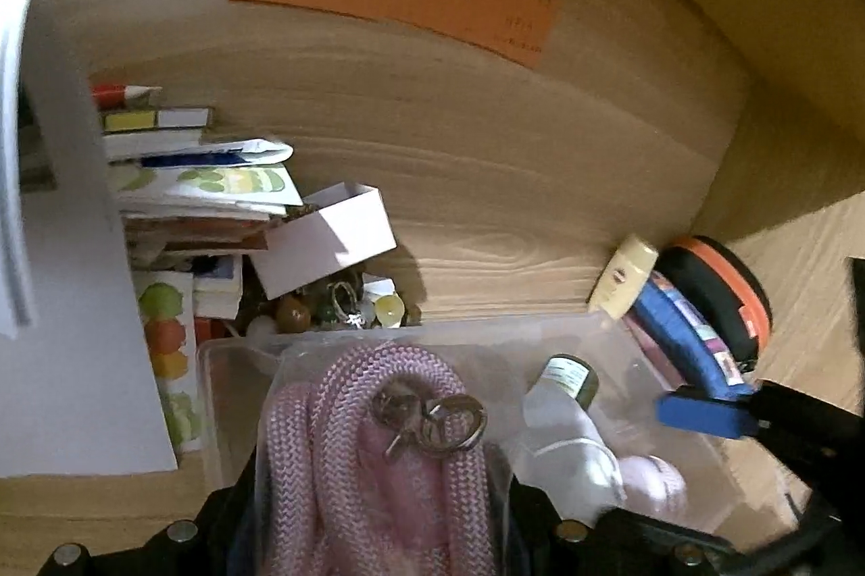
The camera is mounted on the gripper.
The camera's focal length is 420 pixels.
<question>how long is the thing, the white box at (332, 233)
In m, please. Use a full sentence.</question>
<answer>Taking its longest dimension, the white box at (332, 233) measures about 0.071 meters.</answer>
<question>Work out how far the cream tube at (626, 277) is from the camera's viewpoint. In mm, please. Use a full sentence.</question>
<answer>The cream tube at (626, 277) is at a depth of 353 millimeters.</answer>
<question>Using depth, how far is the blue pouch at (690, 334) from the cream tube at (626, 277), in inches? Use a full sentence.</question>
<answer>Measured in 3D, the distance from the blue pouch at (690, 334) to the cream tube at (626, 277) is 3.4 inches.</answer>
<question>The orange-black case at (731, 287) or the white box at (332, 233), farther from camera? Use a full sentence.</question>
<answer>Out of the orange-black case at (731, 287) and the white box at (332, 233), the one further from the camera is the orange-black case.</answer>
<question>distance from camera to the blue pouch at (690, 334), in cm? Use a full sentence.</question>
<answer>Along the camera's viewing axis, the blue pouch at (690, 334) is 31.6 centimeters out.</answer>
